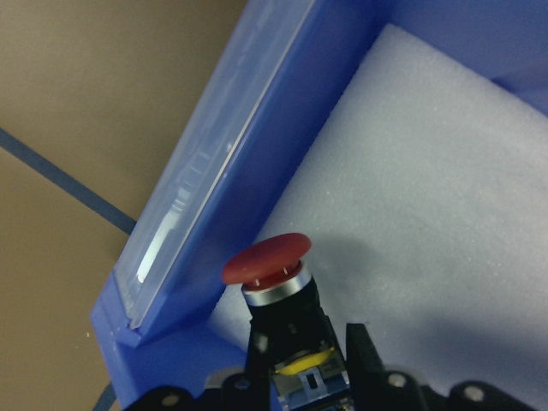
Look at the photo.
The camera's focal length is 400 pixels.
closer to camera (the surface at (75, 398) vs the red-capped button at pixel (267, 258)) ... the red-capped button at pixel (267, 258)
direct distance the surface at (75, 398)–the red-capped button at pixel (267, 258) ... 19.5 centimeters
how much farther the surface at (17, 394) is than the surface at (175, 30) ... 5.2 centimeters
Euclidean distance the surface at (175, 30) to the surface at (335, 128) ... 10.1 centimeters
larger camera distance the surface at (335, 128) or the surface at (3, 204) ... the surface at (3, 204)
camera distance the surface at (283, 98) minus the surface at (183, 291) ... -2.4 centimeters
